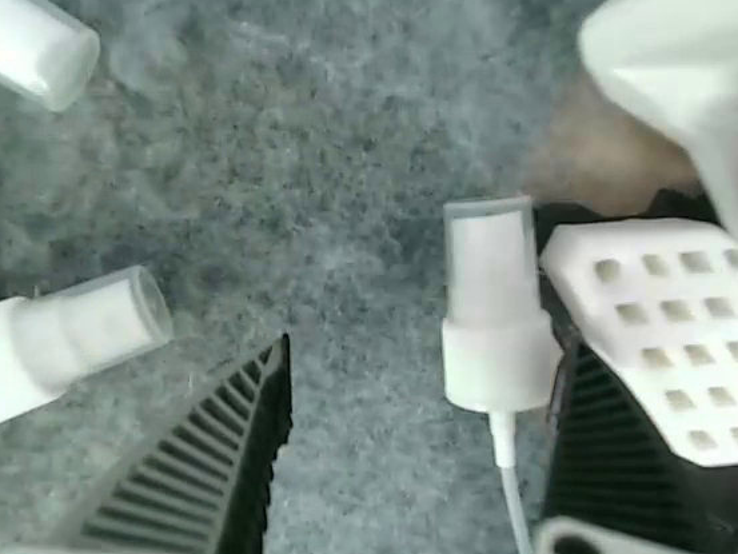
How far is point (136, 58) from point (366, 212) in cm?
6.0

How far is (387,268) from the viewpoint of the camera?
141 mm

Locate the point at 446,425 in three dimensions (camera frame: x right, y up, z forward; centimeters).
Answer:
(1.9, -3.7, 14.9)

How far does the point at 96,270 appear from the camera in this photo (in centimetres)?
13.8

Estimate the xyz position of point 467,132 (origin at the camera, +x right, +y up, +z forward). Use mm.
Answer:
(22, 32, 136)

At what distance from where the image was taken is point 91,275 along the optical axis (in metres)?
0.138

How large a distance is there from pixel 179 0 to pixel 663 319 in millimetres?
123

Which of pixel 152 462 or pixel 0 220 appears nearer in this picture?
pixel 152 462

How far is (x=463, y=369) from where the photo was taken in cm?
12.7

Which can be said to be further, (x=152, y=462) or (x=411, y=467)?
(x=411, y=467)

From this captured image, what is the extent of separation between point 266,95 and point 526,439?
0.334ft

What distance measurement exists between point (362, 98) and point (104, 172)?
0.060 m

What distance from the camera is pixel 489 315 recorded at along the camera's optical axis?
0.410 feet

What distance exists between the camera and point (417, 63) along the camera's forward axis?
132 millimetres

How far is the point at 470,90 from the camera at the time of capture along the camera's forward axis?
0.134 meters

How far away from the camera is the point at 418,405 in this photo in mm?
148

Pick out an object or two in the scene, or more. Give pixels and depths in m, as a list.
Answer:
- grey desk (331, 138): 0.135 m
